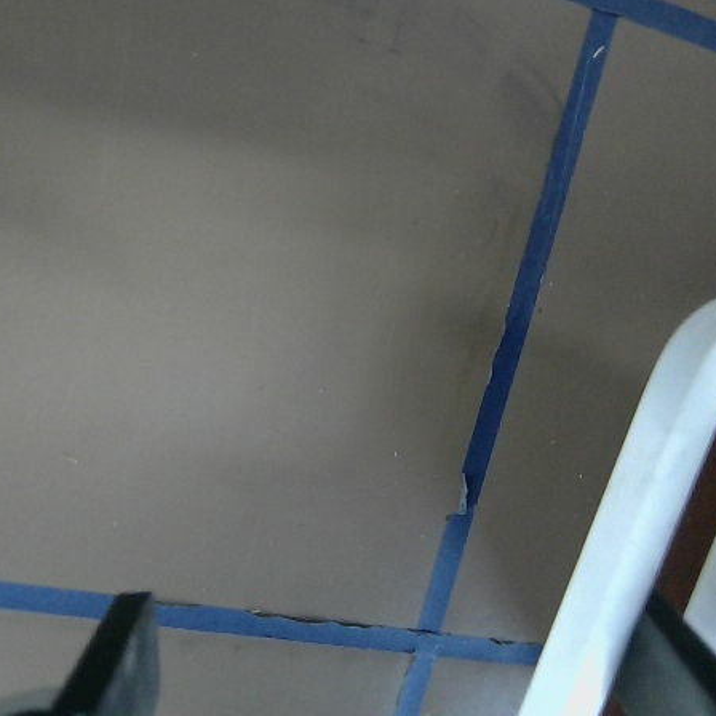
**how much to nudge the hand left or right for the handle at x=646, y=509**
Something like 0.047 meters to the right.

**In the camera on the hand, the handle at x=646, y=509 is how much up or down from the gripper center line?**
It's 0.029 meters up.

